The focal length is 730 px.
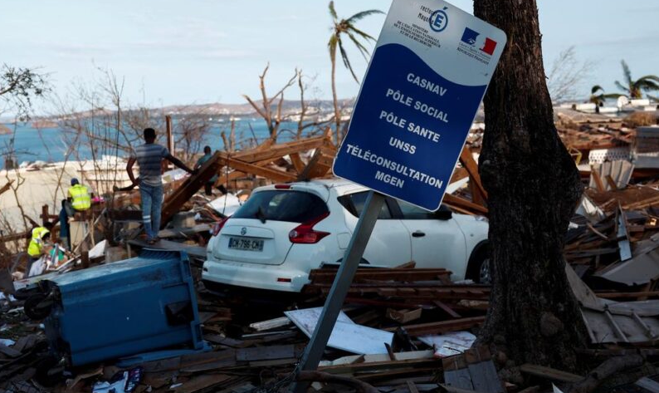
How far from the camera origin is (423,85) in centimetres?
459

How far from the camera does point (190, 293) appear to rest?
7.44 metres

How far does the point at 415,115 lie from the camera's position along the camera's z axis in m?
4.60

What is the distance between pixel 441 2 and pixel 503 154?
1816 mm

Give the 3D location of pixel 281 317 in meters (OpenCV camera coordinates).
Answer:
(-0.54, 1.37, 8.25)

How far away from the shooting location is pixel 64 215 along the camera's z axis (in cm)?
1907

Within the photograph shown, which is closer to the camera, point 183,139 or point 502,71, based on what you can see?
point 502,71

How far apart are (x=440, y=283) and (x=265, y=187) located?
100 inches

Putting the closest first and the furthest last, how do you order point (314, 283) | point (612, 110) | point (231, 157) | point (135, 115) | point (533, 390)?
1. point (533, 390)
2. point (314, 283)
3. point (231, 157)
4. point (135, 115)
5. point (612, 110)

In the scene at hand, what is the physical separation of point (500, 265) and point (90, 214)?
1493 cm

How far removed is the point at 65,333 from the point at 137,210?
10285 millimetres

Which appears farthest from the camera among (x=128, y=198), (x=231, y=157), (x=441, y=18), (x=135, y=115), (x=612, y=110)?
(x=612, y=110)

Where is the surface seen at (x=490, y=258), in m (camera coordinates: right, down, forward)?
(1.37, 0.53, 6.21)

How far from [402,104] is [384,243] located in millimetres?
4934

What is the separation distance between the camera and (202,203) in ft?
64.6

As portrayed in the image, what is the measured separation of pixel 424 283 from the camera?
8.55 meters

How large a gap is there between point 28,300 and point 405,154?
424 cm

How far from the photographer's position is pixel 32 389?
22.9 ft

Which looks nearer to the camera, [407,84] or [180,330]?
[407,84]

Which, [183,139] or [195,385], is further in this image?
[183,139]

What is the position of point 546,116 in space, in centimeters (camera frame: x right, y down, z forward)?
(178, -65, 599)

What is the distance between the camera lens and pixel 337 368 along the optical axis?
19.2 feet

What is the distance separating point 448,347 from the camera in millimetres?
6606
